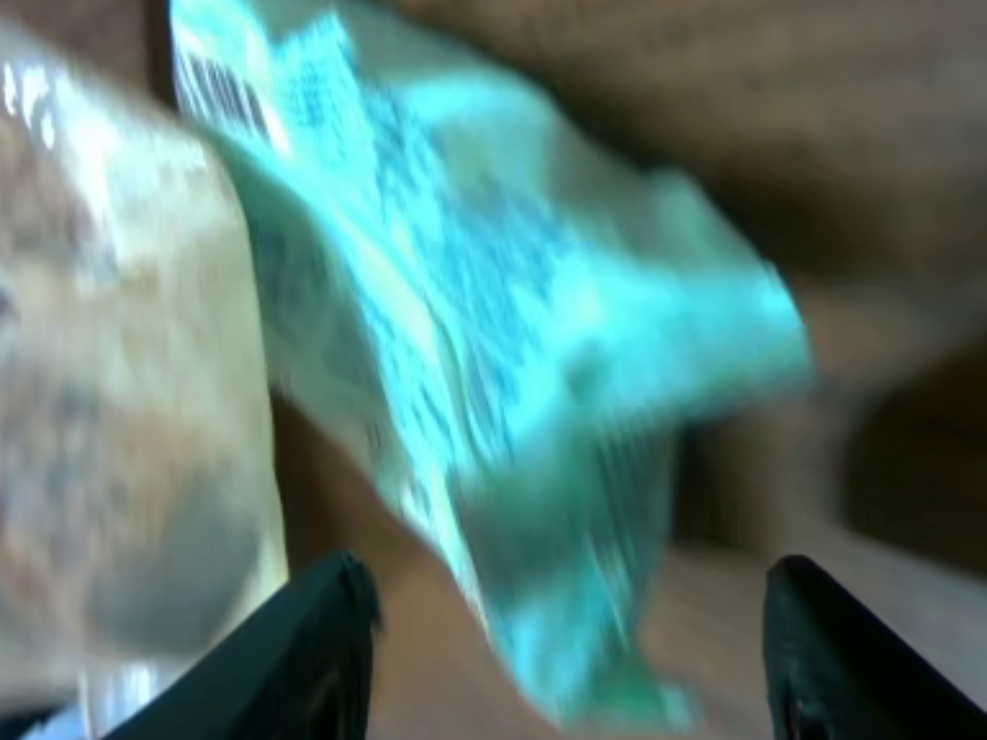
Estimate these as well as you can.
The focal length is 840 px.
Operator: gripper close to the bag at pixel 26,227: should it move right or left to line up?
Robot: Left.
Operator: For a robot that picked up the bag at pixel 26,227, which way would it carry it to reach the pale green packet at pixel 525,307, left or right in the frame?
Robot: Right.
Operator: If a person carried the pale green packet at pixel 525,307 to the bag at pixel 26,227, would they be moving it farther from the camera or closer to the camera?
Robot: Farther.
